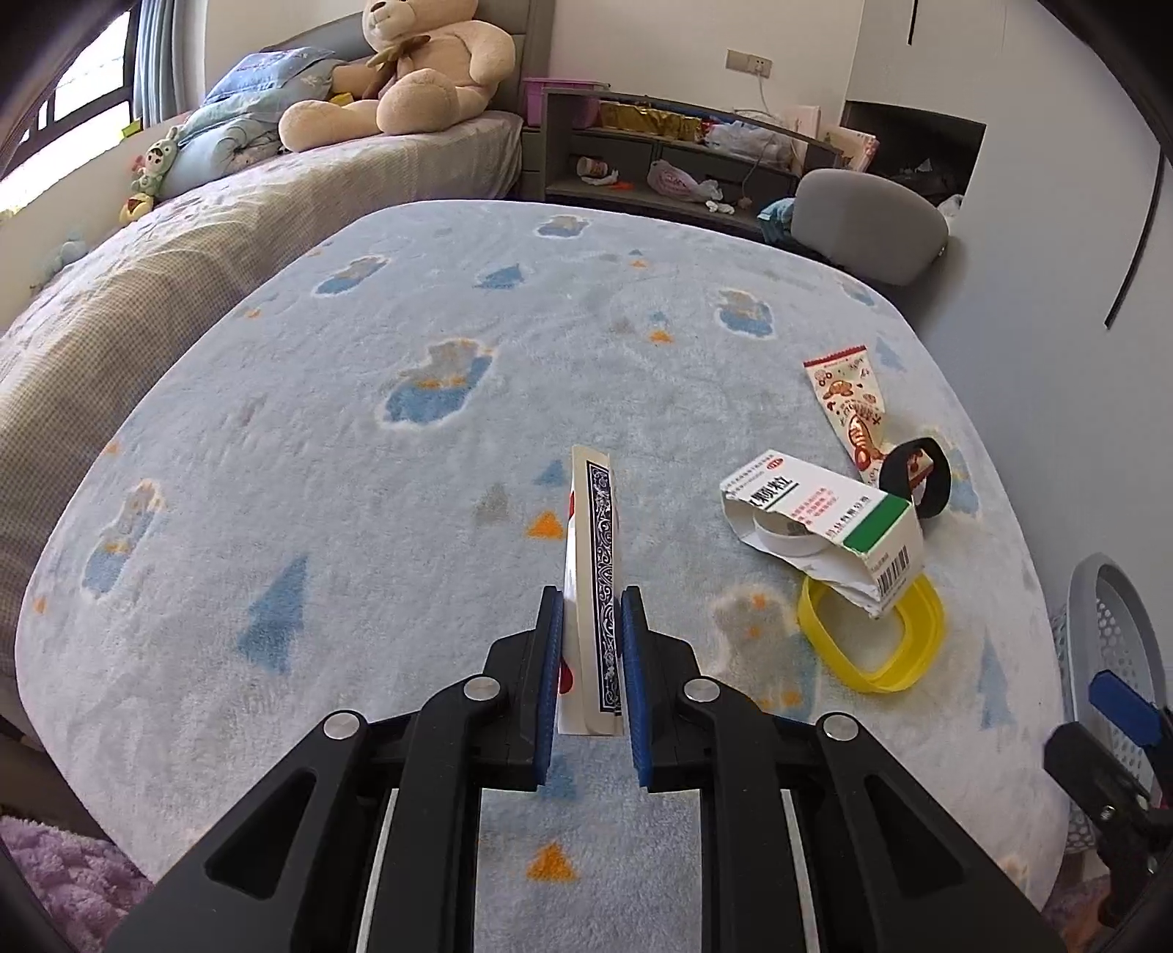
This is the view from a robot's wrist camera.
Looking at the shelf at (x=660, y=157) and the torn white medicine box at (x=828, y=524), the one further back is the shelf.
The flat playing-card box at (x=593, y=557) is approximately 0.6 inches in width.
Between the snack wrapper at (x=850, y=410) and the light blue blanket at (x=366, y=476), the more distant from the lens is the snack wrapper.
